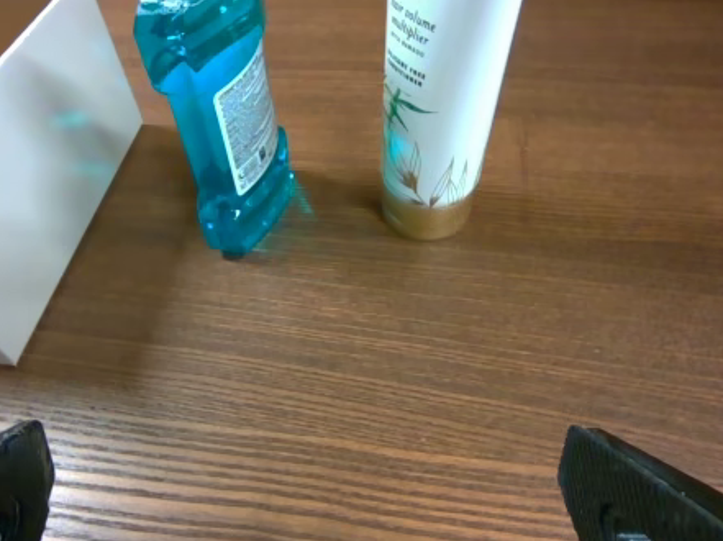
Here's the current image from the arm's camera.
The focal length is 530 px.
Aligning the claw with the blue bottle seen at (215, 100) in the gripper's frame takes four centimetres left and four centimetres up.
Aligning the claw with the white tube seen at (443, 84) in the gripper's frame takes five centimetres right and five centimetres up.
Relative to the camera, the white tube seen at (443, 84) sits at a depth of twenty-one centimetres.
Along where the gripper points, the separation between its tips and the blue bottle seen at (215, 100) is fifteen centimetres.
